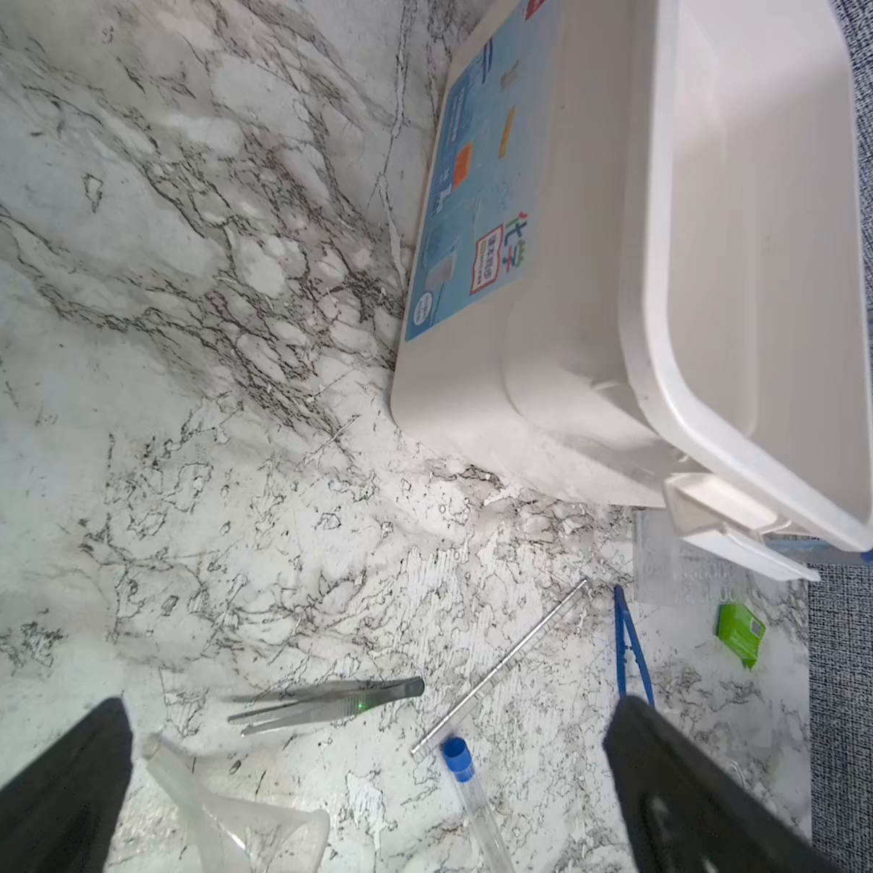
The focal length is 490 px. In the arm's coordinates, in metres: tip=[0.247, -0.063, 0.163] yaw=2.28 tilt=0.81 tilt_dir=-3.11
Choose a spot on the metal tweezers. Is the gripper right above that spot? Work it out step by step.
Metal tweezers: pixel (340, 704)
Spot straight below the gripper: (171, 610)
Gap right in the image ≈ 0.089 m
Gap up in the image ≈ -0.054 m
Image right, in the arm's axes = (cos(yaw), sin(yaw)) = (cos(2.28), sin(2.28)) = (-0.651, 0.759)
Image up, in the arm's axes = (-sin(yaw), cos(yaw)) = (-0.759, -0.651)
Move = gap right × image right + gap up × image up = 0.089 × (-0.651, 0.759) + (-0.054) × (-0.759, -0.651) = (-0.017, 0.103) m
New position = tip + move = (0.247, -0.063) + (-0.017, 0.103) = (0.230, 0.040) m
Distance to move = √((-0.017)² + 0.103²) = 0.104 m
Lined up (within 0.02 m)? 0.104 ≥ 0.02, so no
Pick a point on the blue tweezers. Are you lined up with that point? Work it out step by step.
Blue tweezers: pixel (620, 604)
Spot straight below the gripper: (171, 610)
Gap right in the image ≈ 0.360 m
Gap up in the image ≈ -0.029 m
Image right, in the arm's axes = (cos(yaw), sin(yaw)) = (cos(2.28), sin(2.28)) = (-0.651, 0.759)
Image up, in the arm's axes = (-sin(yaw), cos(yaw)) = (-0.759, -0.651)
Move = gap right × image right + gap up × image up = 0.360 × (-0.651, 0.759) + (-0.029) × (-0.759, -0.651) = (-0.212, 0.292) m
New position = tip + move = (0.247, -0.063) + (-0.212, 0.292) = (0.035, 0.229) m
Distance to move = √((-0.212)² + 0.292²) = 0.361 m
Lined up (within 0.02 m)? 0.361 ≥ 0.02, so no
